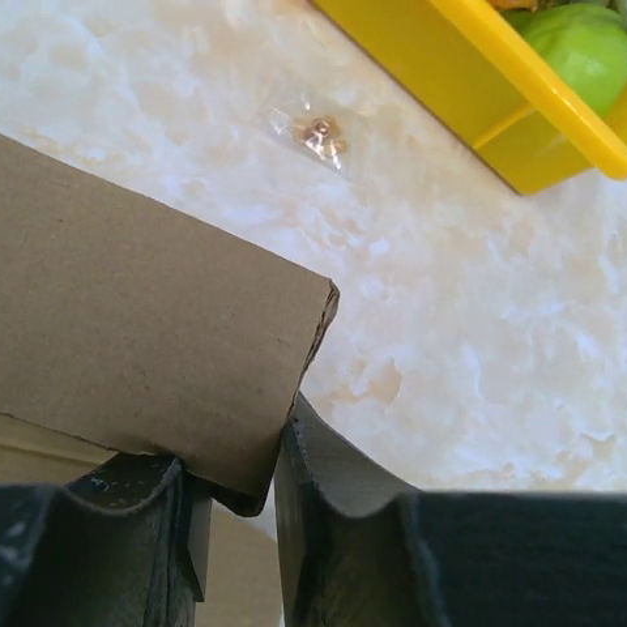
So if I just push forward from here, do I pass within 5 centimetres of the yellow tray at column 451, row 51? no
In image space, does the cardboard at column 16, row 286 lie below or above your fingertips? above
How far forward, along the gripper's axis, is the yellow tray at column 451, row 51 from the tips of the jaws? 17.3 centimetres
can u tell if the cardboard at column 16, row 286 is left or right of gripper left
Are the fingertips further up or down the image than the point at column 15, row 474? up
